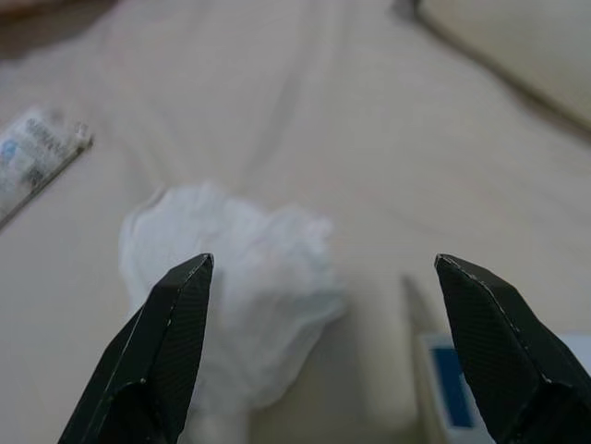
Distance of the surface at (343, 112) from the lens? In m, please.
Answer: about 0.202m
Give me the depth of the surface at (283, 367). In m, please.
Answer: about 0.131m
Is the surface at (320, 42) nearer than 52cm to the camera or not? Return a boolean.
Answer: true
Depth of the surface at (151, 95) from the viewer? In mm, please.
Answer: about 210mm
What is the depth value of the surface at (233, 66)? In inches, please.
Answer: about 8.8in
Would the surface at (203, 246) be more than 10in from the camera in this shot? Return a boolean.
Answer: false
